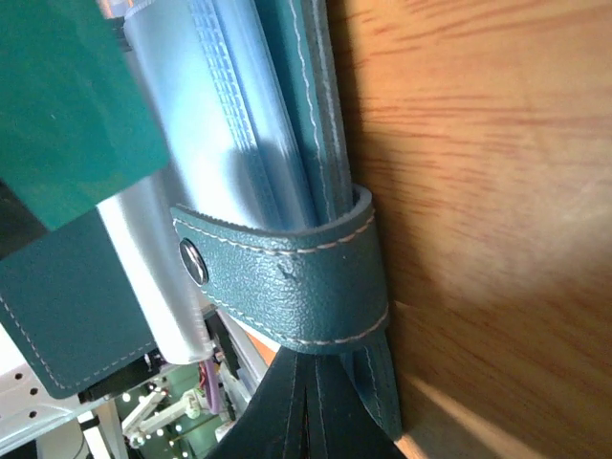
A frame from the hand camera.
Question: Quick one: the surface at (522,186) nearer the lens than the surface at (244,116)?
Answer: yes

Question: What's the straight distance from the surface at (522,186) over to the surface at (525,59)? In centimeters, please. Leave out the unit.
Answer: 1.1

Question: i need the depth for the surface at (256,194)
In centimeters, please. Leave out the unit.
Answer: 7.1

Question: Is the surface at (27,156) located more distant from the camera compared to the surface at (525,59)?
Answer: yes

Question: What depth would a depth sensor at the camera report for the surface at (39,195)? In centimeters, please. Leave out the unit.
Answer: 8.4

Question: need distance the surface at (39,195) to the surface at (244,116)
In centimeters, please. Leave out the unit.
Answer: 5.5

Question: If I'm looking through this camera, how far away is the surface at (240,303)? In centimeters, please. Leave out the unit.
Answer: 6.7

